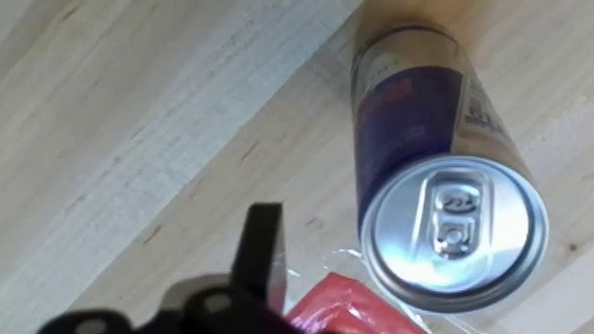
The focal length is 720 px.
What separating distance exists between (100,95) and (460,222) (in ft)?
0.636

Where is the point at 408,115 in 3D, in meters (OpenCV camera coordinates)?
(0.034, -0.016, 0.213)

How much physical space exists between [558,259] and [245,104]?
0.570 feet

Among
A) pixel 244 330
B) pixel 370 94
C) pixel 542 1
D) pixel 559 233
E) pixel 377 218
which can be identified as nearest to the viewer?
pixel 244 330

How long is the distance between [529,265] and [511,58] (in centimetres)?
13.6

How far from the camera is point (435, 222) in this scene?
196 mm

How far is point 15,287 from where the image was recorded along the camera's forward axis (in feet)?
1.241

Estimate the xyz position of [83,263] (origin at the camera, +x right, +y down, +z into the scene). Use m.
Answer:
(-0.106, 0.048, 0.369)

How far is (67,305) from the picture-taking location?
1.249ft

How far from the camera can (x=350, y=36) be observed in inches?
12.16

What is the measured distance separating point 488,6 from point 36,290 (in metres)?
0.263

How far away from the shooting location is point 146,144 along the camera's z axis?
0.338m

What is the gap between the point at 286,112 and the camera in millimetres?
326

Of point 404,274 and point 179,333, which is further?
point 404,274

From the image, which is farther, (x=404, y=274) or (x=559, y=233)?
(x=559, y=233)

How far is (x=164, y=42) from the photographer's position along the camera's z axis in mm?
315

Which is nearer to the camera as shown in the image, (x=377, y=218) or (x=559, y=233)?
(x=377, y=218)

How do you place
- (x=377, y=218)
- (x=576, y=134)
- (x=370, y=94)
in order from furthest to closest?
(x=576, y=134) → (x=370, y=94) → (x=377, y=218)

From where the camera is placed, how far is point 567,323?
14.63 inches

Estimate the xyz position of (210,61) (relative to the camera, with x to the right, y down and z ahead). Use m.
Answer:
(-0.038, -0.047, 0.318)

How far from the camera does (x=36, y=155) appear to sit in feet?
1.127

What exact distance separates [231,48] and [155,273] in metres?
0.127
